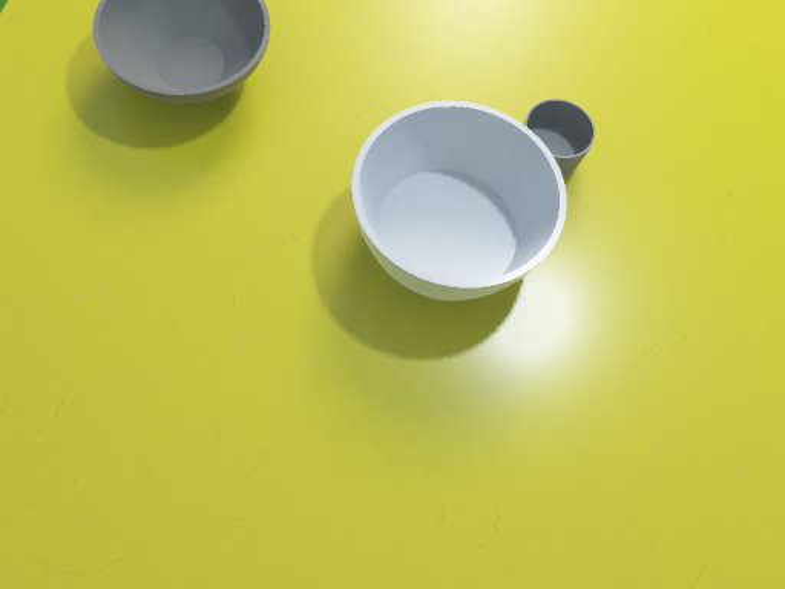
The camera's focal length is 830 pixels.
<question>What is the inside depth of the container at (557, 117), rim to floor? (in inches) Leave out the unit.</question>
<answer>0.8</answer>
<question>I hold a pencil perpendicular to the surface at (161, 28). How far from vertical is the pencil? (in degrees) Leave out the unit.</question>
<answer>39</answer>
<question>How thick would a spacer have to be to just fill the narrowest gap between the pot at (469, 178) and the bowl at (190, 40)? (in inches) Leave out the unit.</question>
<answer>3.2</answer>
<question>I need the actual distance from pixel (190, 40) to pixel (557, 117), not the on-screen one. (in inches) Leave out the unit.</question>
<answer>8.8</answer>
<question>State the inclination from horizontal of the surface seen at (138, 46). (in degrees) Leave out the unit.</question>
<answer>41</answer>
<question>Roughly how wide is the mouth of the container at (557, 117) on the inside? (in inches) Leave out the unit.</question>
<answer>1.5</answer>
